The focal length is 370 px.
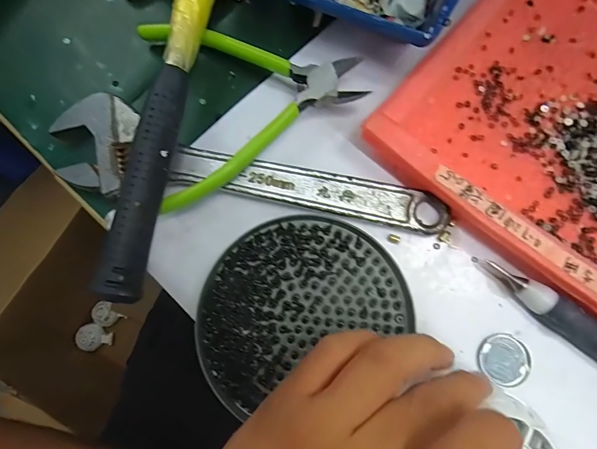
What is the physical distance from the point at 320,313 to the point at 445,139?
0.411 ft

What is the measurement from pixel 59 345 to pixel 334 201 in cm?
93.3

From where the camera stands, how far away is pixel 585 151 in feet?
0.70

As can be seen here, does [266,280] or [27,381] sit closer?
[266,280]

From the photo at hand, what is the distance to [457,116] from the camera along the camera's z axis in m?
0.22

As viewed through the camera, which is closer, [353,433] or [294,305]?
[353,433]

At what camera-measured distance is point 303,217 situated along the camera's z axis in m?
0.21

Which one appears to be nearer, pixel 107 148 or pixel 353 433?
pixel 353 433

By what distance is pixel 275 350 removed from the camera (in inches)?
7.78

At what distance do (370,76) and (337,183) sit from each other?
8.3cm

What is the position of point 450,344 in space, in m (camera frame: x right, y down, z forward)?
(0.087, 0.069, 0.210)

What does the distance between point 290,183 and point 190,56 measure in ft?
0.32

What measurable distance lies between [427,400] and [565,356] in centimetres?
12.2

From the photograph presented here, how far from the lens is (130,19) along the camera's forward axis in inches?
10.30

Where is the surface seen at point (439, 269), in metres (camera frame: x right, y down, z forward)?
(0.084, 0.027, 0.218)

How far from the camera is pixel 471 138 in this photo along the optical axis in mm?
218

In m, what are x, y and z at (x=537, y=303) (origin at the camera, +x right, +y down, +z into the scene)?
(0.130, 0.043, 0.199)

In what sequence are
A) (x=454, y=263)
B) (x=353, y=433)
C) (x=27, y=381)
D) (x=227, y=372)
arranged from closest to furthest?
1. (x=353, y=433)
2. (x=227, y=372)
3. (x=454, y=263)
4. (x=27, y=381)

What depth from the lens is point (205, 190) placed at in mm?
209

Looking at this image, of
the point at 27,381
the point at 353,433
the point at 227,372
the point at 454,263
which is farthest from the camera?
the point at 27,381

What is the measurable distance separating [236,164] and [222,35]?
9.1cm

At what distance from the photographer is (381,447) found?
0.412 feet

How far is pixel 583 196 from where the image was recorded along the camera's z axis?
0.21 metres
